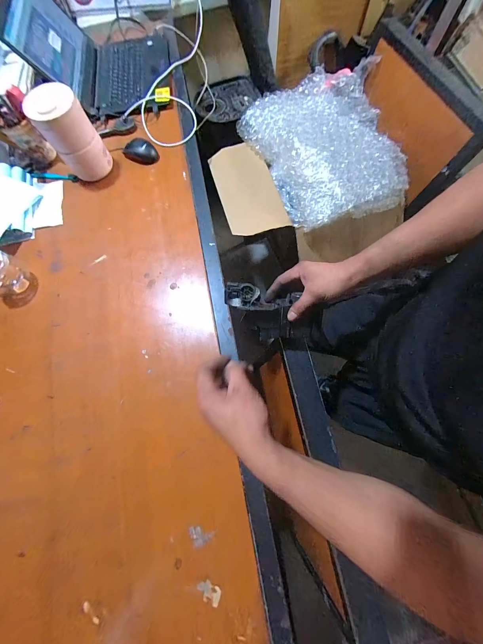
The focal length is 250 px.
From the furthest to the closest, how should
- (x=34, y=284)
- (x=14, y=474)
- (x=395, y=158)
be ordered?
(x=395, y=158) > (x=34, y=284) > (x=14, y=474)

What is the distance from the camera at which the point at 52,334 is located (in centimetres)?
59.6

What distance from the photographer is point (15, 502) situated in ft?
1.584

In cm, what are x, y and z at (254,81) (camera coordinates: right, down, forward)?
(6.4, -119.4, 121.9)

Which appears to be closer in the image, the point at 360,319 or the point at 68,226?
the point at 360,319

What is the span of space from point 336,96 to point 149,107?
60.3cm

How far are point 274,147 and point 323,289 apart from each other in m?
0.623

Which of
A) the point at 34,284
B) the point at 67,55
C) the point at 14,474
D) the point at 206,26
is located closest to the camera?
the point at 14,474

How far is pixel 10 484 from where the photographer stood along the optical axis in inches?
19.58

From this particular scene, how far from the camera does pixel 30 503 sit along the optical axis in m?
0.482

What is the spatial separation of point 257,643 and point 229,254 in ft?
4.509

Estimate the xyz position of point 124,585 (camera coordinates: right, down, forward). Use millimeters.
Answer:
(-212, 476, 444)

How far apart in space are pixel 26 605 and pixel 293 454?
21.84 inches

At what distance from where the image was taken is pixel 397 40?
722mm

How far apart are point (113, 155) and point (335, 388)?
906 millimetres

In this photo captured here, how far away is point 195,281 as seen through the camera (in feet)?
1.957

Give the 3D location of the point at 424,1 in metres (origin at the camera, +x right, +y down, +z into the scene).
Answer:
(0.831, -1.455, 1.116)

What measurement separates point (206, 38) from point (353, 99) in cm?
80.1

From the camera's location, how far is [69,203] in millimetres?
727

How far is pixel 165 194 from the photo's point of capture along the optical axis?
0.683 meters

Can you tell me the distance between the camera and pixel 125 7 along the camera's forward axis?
0.984 m

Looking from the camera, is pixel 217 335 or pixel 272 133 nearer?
pixel 217 335

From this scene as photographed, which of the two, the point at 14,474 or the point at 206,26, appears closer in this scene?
the point at 14,474
